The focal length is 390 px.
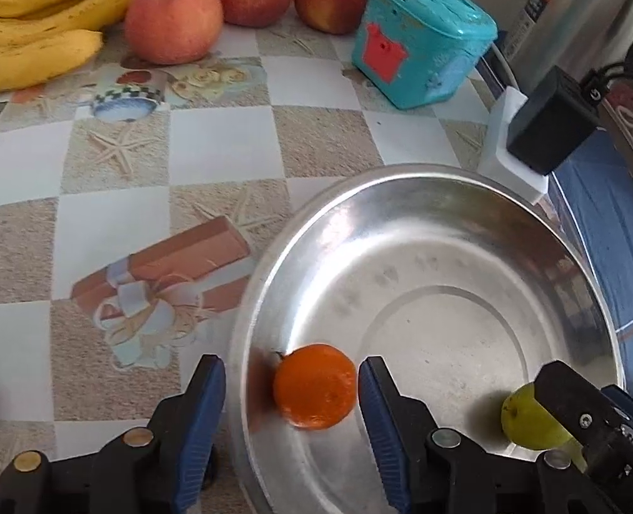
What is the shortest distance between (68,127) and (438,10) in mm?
250

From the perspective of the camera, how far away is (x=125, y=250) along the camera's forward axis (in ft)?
0.582

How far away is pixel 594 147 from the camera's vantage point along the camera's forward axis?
1.115 ft

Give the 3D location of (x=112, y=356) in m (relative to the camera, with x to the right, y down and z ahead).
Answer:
(-0.094, 0.046, 0.156)

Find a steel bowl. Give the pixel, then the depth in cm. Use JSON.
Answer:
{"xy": [438, 223], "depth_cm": 22.0}

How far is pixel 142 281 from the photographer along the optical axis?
0.174 metres

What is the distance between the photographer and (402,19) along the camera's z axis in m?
0.212

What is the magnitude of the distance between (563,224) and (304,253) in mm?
227

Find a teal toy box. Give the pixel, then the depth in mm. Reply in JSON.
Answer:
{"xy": [418, 39], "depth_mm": 214}

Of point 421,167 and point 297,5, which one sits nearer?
point 421,167

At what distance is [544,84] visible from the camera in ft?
0.660

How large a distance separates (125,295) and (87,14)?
227mm

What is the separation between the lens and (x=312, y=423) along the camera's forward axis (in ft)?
0.477

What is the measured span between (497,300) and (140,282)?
0.202 m

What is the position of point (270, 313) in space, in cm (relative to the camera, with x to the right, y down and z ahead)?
(-1.9, 2.4, 15.9)

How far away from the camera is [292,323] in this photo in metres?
0.174

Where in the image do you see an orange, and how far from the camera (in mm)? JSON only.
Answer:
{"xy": [315, 388], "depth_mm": 144}

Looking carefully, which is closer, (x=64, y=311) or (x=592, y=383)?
(x=64, y=311)

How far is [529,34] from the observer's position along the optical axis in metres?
0.289

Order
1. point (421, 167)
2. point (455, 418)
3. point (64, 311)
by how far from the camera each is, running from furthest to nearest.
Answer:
point (421, 167)
point (455, 418)
point (64, 311)
